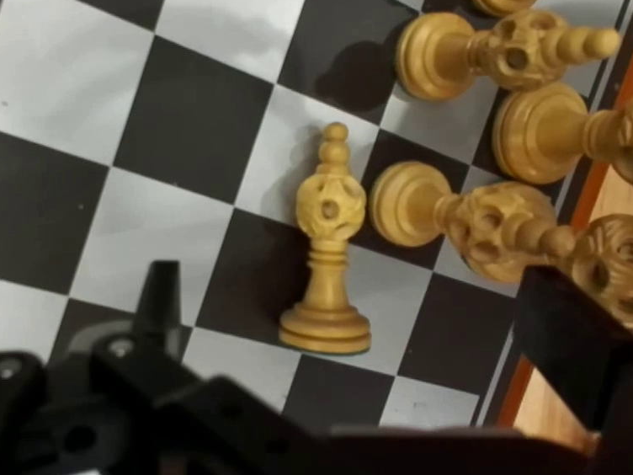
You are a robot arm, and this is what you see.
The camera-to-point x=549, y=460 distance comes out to 0.096 m.
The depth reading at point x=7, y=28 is 0.151 m.
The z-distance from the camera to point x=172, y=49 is 0.171 m.
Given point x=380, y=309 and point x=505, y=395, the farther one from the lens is point x=505, y=395.
